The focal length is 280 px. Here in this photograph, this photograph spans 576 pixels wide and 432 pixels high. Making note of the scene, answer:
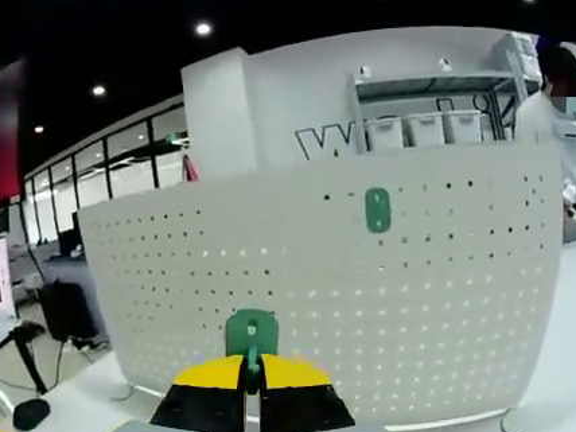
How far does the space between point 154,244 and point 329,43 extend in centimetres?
286.5

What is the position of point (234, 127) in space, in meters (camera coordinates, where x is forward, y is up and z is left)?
(2.574, 0.847, 0.489)

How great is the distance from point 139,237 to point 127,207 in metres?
0.048

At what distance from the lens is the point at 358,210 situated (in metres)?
0.284

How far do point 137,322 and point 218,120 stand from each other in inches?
98.96

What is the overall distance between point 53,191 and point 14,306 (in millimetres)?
5444

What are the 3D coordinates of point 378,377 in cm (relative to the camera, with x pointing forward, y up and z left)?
(30.2, -19.8, -12.0)

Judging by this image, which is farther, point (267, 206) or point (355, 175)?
point (267, 206)

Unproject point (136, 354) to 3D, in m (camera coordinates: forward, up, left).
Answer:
(0.413, -0.251, 0.265)

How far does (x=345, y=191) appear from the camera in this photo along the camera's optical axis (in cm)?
28.4

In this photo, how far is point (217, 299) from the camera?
0.344 meters

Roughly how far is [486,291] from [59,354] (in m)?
2.737

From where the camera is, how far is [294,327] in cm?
32.1

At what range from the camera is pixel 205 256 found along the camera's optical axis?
0.339 metres

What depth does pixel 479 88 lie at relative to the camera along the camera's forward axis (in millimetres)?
2016

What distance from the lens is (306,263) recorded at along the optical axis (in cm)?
30.6

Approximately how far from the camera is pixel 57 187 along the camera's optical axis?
4.182m

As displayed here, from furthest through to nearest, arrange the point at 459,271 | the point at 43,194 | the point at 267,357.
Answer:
1. the point at 43,194
2. the point at 459,271
3. the point at 267,357

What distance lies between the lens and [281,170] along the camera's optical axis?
0.298 meters

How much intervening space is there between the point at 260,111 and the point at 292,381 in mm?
2923

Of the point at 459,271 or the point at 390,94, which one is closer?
the point at 459,271

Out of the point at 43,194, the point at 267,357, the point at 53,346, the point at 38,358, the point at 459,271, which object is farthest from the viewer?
the point at 43,194
